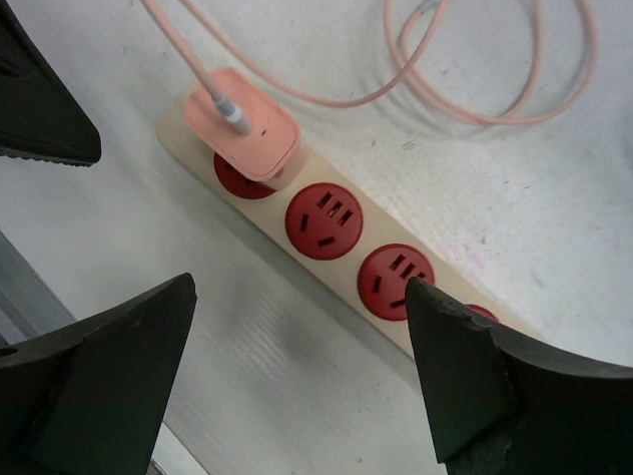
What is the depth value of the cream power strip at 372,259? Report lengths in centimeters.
roughly 18.6 cm
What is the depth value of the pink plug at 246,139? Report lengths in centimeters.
roughly 14.1 cm
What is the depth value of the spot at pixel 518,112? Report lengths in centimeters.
roughly 21.6 cm
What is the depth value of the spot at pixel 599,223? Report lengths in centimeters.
roughly 21.6 cm
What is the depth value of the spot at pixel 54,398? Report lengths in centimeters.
roughly 7.0 cm
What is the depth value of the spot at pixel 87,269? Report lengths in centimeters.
roughly 21.6 cm
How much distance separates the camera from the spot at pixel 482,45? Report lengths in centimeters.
roughly 21.6 cm
